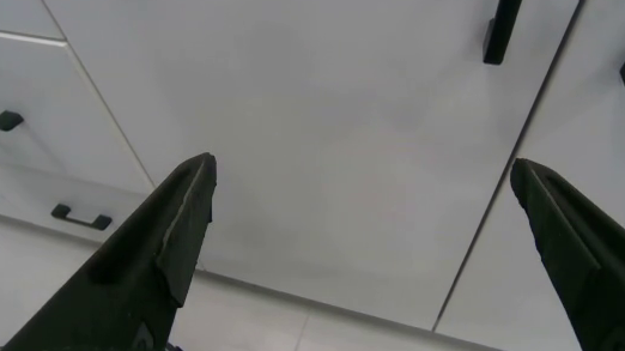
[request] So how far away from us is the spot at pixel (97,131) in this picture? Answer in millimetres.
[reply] Roughly 452mm from the viewpoint.
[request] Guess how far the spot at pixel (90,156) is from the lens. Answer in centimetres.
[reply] 50.2cm.
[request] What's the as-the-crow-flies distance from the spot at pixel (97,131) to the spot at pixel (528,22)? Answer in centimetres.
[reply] It's about 43.4cm.
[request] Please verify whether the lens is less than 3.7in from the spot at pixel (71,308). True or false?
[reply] true
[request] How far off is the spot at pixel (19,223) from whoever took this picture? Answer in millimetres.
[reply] Close to 911mm.
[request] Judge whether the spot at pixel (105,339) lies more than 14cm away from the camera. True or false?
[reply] false
